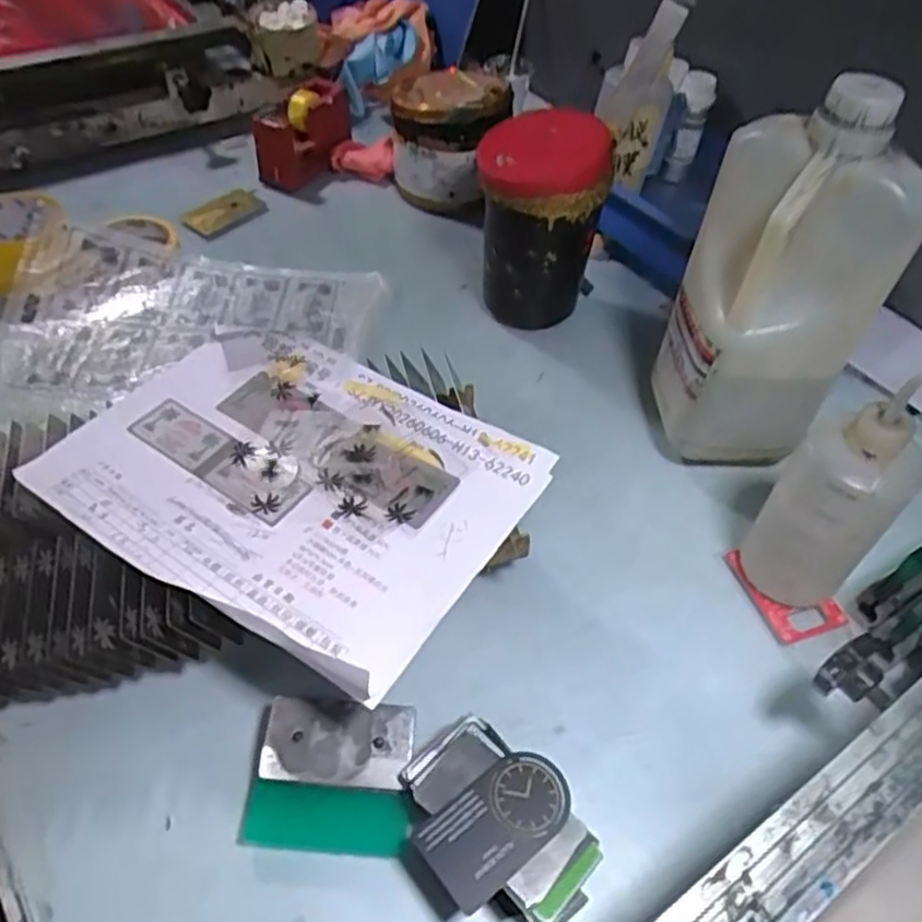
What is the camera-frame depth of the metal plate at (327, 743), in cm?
46.1
